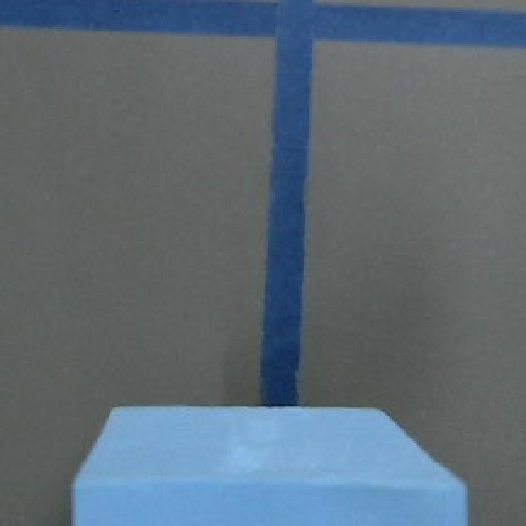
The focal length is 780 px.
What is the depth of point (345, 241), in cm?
20.0
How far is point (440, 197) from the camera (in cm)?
20.1
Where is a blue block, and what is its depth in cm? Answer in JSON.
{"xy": [180, 486], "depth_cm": 11.9}
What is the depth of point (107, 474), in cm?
12.1
